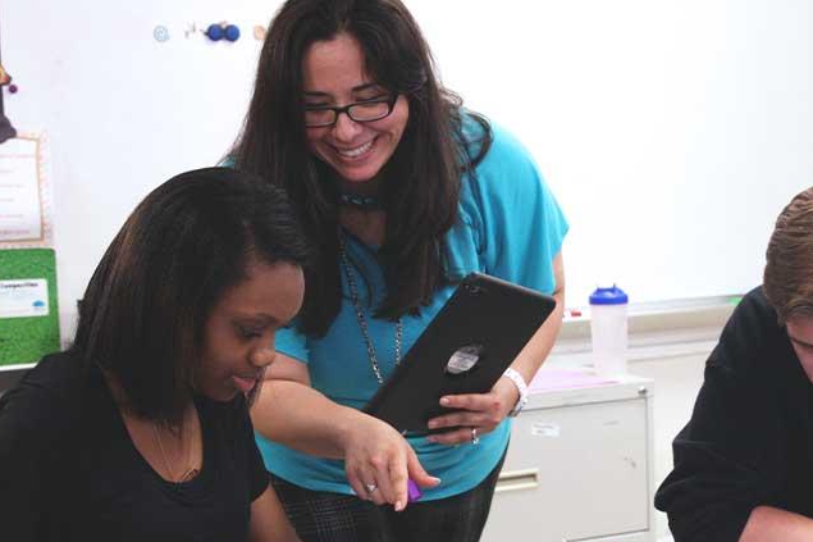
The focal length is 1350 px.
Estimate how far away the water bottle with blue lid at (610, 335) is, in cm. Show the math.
Edges: (610, 285), (610, 374)
Real size ≈ 21.2 cm
Size in pixels = 374 - 285 = 89 px
Depth = focal length · real size / size in pixels = 1350 · 21.2 / 89 = 321.6 cm
